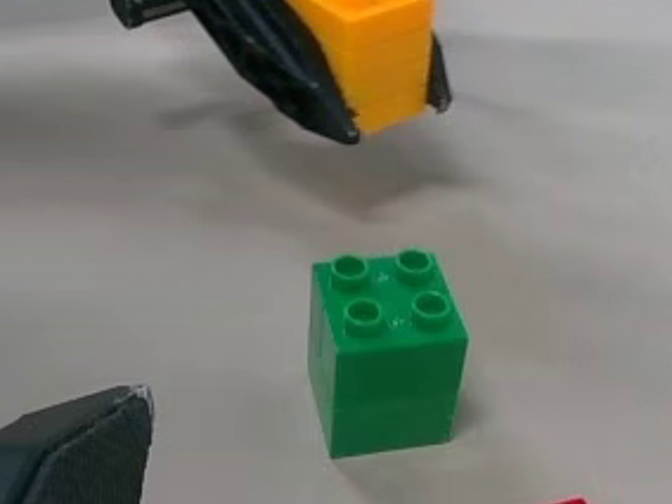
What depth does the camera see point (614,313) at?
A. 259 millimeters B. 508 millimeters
A
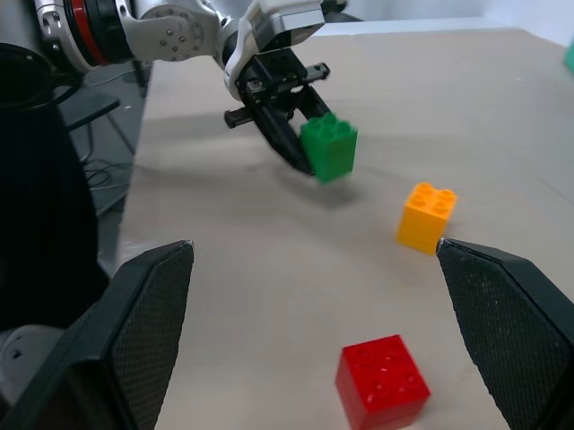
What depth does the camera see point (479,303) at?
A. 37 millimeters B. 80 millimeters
B
